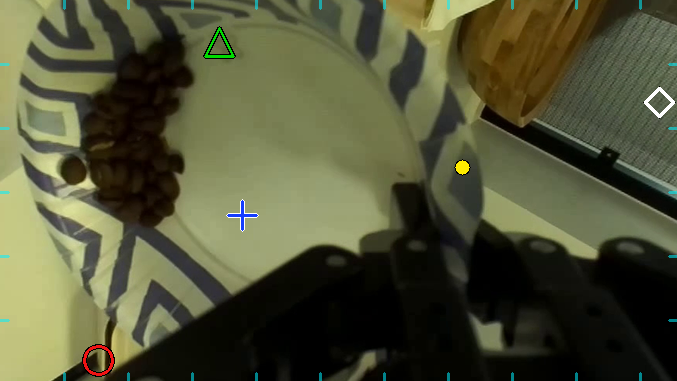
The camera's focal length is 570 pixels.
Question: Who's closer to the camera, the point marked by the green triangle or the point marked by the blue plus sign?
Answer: The point marked by the green triangle

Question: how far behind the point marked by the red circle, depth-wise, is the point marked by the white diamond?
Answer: 47.6 cm

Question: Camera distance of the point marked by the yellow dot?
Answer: 13.0 cm

